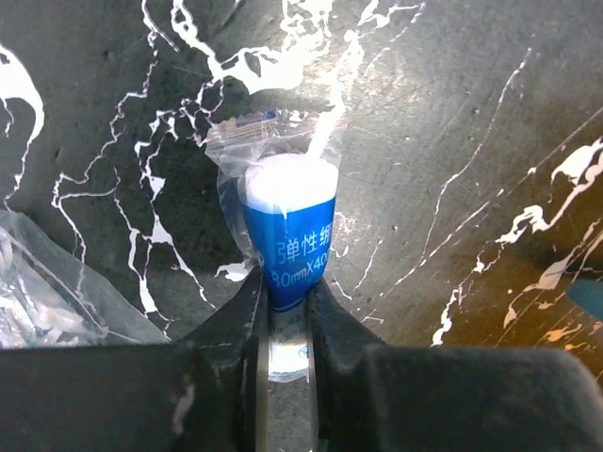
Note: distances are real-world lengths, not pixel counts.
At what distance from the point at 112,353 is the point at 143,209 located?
109mm

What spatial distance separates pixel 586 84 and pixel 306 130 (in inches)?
4.35

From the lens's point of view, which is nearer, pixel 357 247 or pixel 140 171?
pixel 140 171

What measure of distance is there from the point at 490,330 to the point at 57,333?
0.671 feet

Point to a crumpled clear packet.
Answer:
[47,282]

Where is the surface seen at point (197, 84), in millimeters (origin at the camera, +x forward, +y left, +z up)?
(117, 31, 46)

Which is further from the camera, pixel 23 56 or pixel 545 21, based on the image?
pixel 545 21

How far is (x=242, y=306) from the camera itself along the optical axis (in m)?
0.10

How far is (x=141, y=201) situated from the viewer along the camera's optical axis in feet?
0.43

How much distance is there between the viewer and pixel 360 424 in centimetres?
4.2

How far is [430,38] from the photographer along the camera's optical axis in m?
0.12

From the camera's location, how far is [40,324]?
0.13 m

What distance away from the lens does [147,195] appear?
13.1 centimetres

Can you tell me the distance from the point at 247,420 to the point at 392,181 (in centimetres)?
10.6

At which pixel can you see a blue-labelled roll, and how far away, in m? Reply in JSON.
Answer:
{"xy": [290, 226], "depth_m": 0.110}

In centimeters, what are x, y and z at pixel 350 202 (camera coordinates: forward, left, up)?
(14.7, -2.2, 1.0)

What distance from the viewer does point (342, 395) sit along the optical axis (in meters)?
0.05

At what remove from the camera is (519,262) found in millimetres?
179
